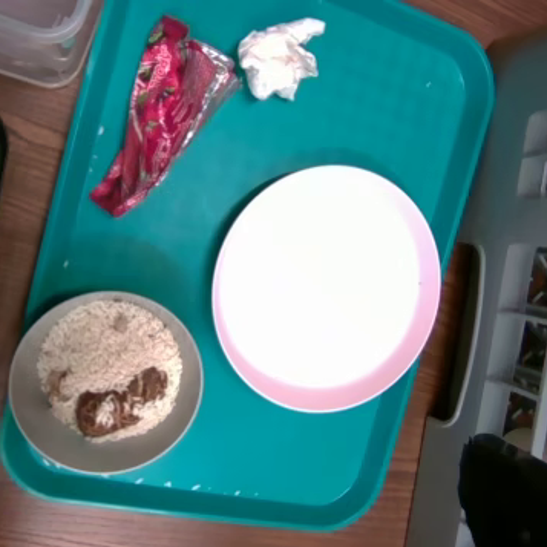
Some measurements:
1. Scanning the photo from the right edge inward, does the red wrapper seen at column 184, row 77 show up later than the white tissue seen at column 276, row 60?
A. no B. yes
B
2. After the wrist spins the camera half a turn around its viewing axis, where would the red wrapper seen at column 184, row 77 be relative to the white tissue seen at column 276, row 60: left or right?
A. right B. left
A
